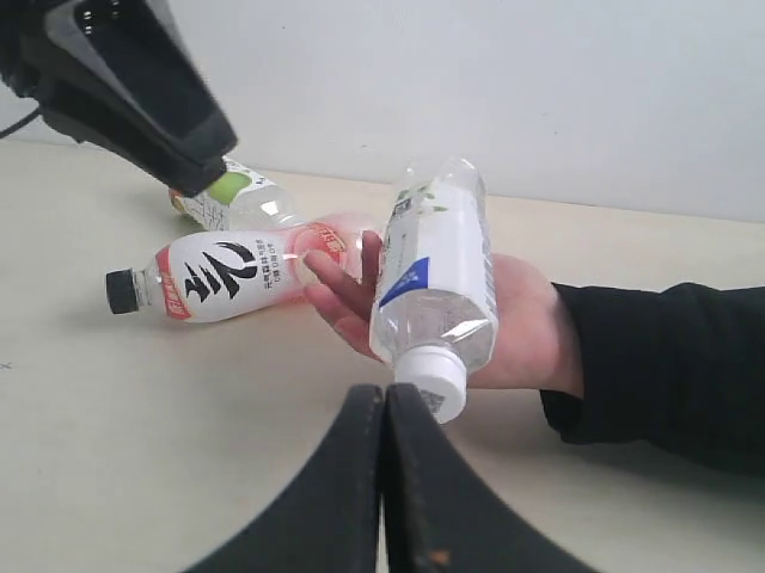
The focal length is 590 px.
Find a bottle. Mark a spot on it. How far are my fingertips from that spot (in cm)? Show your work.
Where the fingertips would meet: pixel (388, 429), depth ≈ 12.0 cm
Bottle: pixel (216, 275), depth ≈ 41.6 cm
Forward = object depth - fingertip depth = 41.6 - 12.0 = 29.6 cm
Right of the fingertips ≈ -11.7 cm
Down from the fingertips ≈ -2.6 cm
Total distance = sqrt(forward^2 + right^2 + down^2) = sqrt(29.6^2 + (-11.7)^2 + (-2.6)^2) = 31.9 cm
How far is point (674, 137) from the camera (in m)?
0.624
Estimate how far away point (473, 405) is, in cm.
39.4
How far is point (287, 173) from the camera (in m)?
0.718
